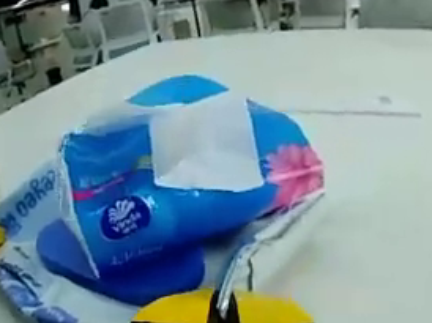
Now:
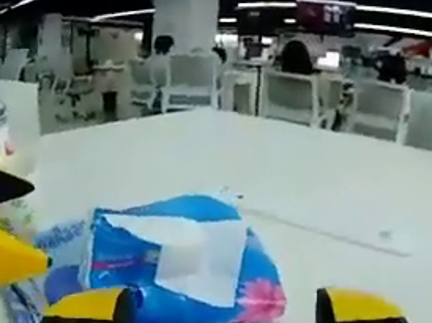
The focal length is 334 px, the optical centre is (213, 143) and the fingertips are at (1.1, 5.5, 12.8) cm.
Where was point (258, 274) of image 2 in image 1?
[278, 141]
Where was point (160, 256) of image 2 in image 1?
[151, 149]
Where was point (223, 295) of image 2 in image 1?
[245, 174]
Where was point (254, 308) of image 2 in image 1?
[288, 182]
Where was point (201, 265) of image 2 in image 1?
[204, 141]
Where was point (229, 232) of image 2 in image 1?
[229, 105]
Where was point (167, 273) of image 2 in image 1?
[166, 164]
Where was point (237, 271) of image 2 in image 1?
[255, 145]
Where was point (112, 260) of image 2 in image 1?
[97, 184]
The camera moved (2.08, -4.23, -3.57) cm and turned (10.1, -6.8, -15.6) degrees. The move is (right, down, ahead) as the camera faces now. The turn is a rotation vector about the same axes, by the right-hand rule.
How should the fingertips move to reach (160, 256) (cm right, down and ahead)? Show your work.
In image 1: (151, 149)
Lens distortion: too large to triangulate
Depth ≈ 19.8 cm
Right of the camera ≈ -3.3 cm
Down from the camera ≈ 7.0 cm
Offset = (right, down, depth) - fingertips = (-3.3, 7.0, 19.8) - (1.1, 5.5, 12.8) = (-4.4, 1.5, 7.0) cm
Between the fingers? no
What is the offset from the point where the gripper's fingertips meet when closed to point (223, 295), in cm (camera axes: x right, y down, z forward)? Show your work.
In image 1: (245, 174)
Lens distortion: noticeable, but triangulation still works here
Corrected for the turn = (245, 174) rotated by (-10.1, 6.8, 15.6) degrees = (269, 249)
Disparity in x = 269 - 223 = 46 px
Pixels from centre = 269 - 213 = 56 px
Depth = (focal length * move right - pixels from centre * move ahead) / disparity = (334 * 2.08 - 56 * (-3.57)) / 46 = (694.72 - (-199.92)) / 46 = 894.64 / 46 = 19.4 cm
Right of the camera ≈ 0.6 cm
Down from the camera ≈ 9.6 cm
Offset = (right, down, depth) - fingertips = (0.6, 9.6, 19.4) - (1.1, 5.5, 12.8) = (-0.5, 4.1, 6.6) cm
Between the fingers? no
